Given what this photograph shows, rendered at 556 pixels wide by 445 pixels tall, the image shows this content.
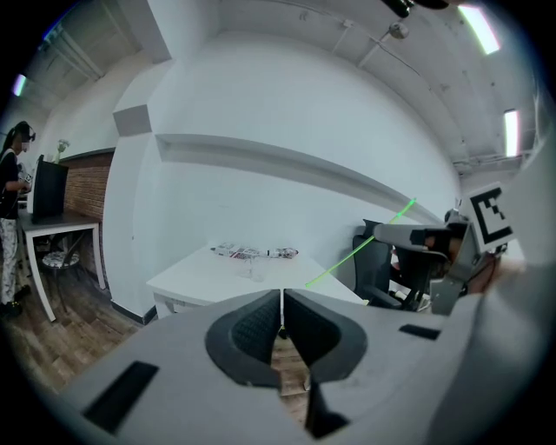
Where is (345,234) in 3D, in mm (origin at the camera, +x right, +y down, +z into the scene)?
(583, 102, 1074)

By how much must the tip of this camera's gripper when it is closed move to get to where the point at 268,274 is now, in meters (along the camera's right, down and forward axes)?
(-0.056, 0.199, 0.503)

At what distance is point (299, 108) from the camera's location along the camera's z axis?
0.77m

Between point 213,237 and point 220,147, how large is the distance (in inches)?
26.42

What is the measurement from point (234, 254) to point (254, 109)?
958mm

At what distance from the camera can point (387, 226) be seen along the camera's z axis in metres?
0.15

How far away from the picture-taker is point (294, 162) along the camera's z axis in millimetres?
954

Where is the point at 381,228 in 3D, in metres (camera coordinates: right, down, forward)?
(0.147, 0.008, 0.159)

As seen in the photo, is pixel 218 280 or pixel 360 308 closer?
pixel 360 308

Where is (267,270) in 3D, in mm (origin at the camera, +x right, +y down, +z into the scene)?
(-60, 249, 652)

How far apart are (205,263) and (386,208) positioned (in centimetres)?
163.6

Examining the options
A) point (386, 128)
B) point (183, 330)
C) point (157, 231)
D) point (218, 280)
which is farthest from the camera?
point (386, 128)

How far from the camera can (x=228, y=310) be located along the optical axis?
0.07 metres

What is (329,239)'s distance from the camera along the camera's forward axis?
104.9cm

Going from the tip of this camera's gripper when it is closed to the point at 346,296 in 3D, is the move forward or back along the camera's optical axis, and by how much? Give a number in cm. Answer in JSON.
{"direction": "forward", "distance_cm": 35.4}

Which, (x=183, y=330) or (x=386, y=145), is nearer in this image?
(x=183, y=330)

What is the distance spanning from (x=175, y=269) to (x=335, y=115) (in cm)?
142.6

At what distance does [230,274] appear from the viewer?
0.54m

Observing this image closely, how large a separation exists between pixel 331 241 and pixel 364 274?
381mm

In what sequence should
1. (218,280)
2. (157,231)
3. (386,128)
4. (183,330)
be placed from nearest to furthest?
(183,330) < (218,280) < (157,231) < (386,128)

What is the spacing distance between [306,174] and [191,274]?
3.175 ft

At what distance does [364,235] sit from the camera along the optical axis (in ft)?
3.08

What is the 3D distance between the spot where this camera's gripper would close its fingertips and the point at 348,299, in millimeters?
501

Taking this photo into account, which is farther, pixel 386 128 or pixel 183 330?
pixel 386 128

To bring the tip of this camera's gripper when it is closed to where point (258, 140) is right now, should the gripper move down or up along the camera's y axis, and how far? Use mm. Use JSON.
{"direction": "up", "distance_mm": 574}

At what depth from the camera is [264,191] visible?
3.051 feet

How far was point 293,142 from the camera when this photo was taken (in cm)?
78.2
